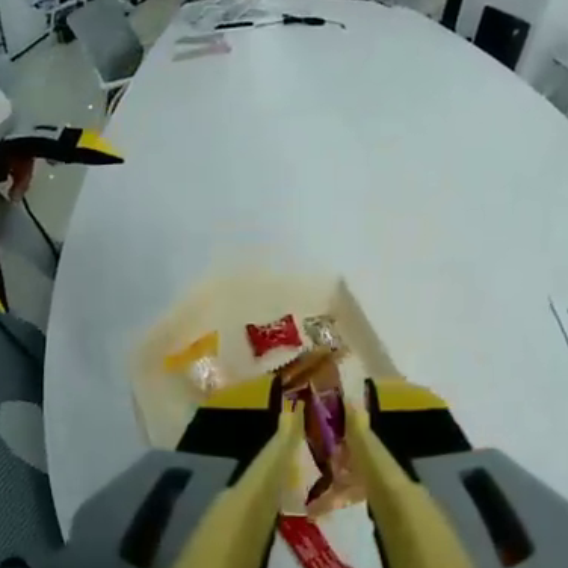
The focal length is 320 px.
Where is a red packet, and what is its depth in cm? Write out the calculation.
Location: (274, 336)
Opposite edges: (249, 342), (296, 330)
Size in the image = √((296 − 249)² + (342 − 330)²) = 49 px
Physical size ≈ 4.1 cm
Distance from the camera = focal length × physical size / size in the image = 320 × 4.1 / 49 = 26.8 cm
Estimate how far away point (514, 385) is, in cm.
25.2
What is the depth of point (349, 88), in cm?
56.3
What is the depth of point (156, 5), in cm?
371.3
